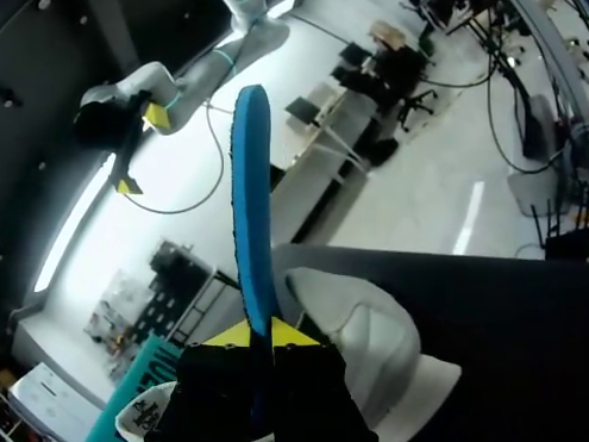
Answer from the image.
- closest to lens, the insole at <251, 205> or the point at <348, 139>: The insole at <251, 205>.
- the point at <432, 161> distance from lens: 6 feet.
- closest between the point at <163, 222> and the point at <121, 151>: The point at <121, 151>.
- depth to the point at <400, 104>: 10 feet.
